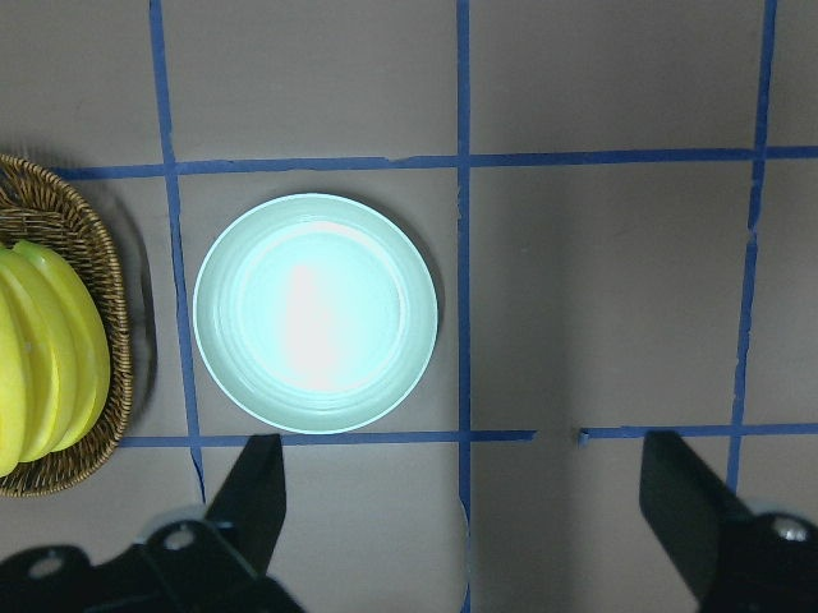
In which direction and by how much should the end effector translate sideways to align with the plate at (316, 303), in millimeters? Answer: 105 millimeters to the left.
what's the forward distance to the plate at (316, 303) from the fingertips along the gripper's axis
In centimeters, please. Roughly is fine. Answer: 34 centimeters.
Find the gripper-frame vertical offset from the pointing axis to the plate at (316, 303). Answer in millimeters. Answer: 31 millimeters down.
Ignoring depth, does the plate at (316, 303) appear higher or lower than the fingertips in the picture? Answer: Higher.
